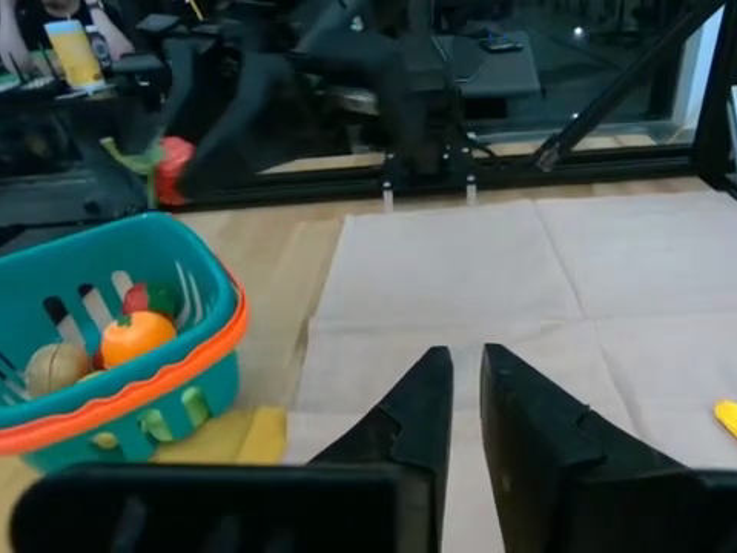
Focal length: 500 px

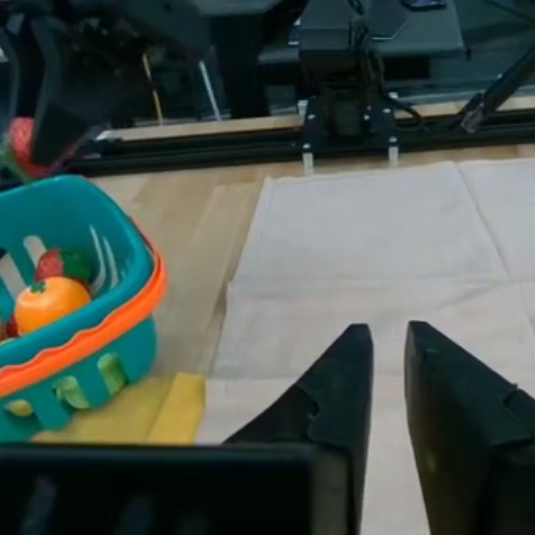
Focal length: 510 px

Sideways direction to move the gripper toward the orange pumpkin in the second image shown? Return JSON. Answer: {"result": "left"}
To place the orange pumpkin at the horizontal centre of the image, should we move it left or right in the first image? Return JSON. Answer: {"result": "right"}
